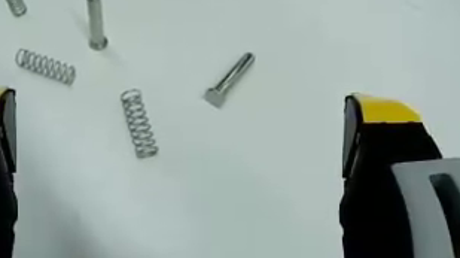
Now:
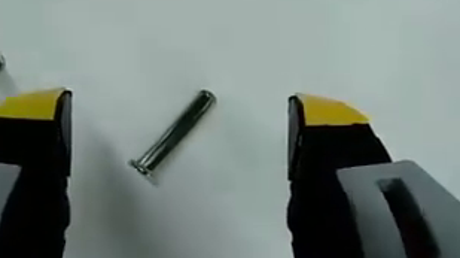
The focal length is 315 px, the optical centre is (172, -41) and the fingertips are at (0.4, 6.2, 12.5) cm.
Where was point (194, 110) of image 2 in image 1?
[244, 62]
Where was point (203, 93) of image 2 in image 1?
[248, 53]
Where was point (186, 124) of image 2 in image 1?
[240, 70]
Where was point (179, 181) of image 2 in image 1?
[237, 104]
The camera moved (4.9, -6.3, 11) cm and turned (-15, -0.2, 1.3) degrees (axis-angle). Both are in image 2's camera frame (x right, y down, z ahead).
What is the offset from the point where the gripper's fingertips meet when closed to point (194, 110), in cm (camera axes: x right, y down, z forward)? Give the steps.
Same point in image 1: (244, 62)
Lens distortion: large, but it has little effect on this depth
With the camera's turn undone = (244, 62) rotated by (15, 0.2, -1.3) degrees = (243, -25)
Shift in y = -25 − 110 = -135 px
Pixels from centre = -25 − (-41) = 16 px
Depth = (focal length × move down − pixels from centre × move ahead) / shift = (315 × (-6.3) − 16 × 11) / (-135) = (-1984.5 − 176) / (-135) = -2160.5 / (-135) = 16.0 cm
Right of the camera ≈ 1.2 cm
Down from the camera ≈ 8.3 cm
From the fingertips = (right, down, depth) − fingertips = (1.2, 8.3, 16.0) − (0.4, 6.2, 12.5) = (0.8, 2.1, 3.5) cm
Would closing now pinch that exact spot? no
